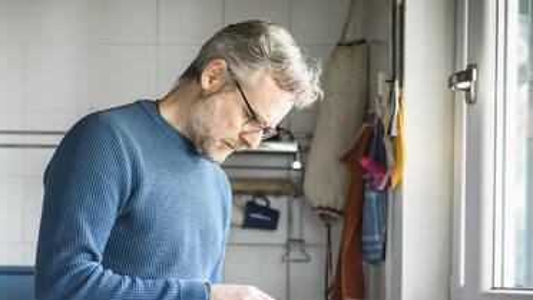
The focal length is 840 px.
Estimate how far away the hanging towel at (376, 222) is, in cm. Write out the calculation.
Opposite edges: (369, 180), (366, 262)
True size ≈ 24.0 cm
Size in pixels = √((369 − 366)² + (262 − 180)²) = 82 px
Depth = focal length × true size / size in pixels = 840 × 24.0 / 82 = 245.9 cm
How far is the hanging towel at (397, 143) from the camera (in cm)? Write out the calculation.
Opposite edges: (399, 86), (397, 187)
True size ≈ 26.5 cm
Size in pixels = √((399 − 397)² + (187 − 86)²) = 101 px
Depth = focal length × true size / size in pixels = 840 × 26.5 / 101 = 220.4 cm
